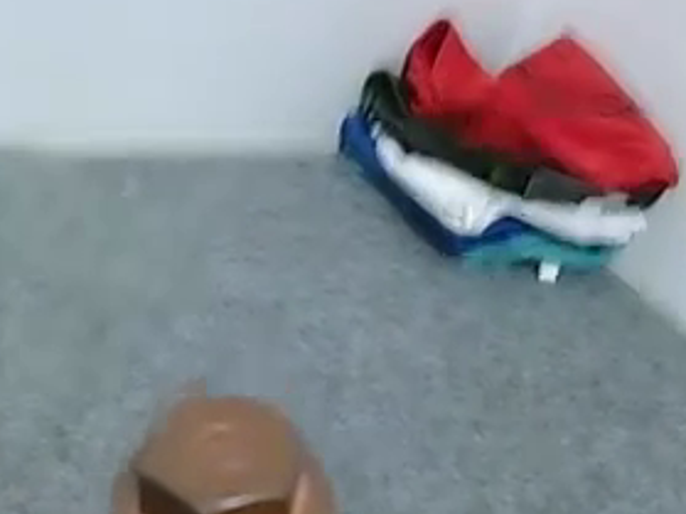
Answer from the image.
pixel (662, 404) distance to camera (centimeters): 65.8
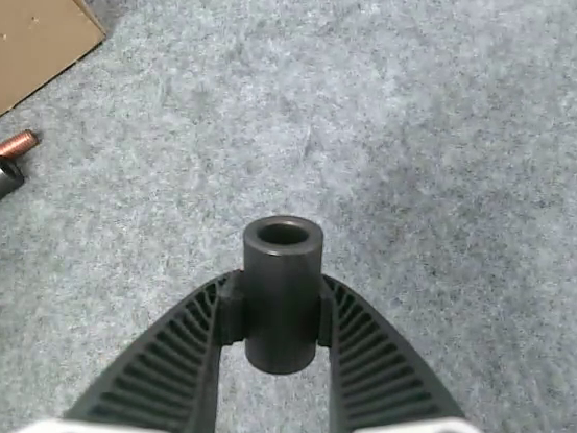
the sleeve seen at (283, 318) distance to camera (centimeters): 11.7
